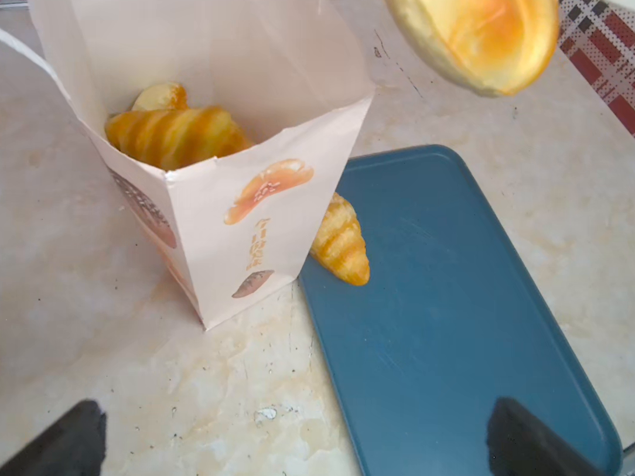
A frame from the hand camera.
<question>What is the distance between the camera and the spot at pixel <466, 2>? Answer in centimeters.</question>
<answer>10 centimetres, roughly.</answer>
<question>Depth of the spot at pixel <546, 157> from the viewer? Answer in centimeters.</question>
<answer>I'd say 60 centimetres.</answer>
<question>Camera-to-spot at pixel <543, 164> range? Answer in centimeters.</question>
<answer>About 59 centimetres.</answer>
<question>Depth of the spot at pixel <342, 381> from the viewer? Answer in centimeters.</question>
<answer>Depth: 40 centimetres.</answer>
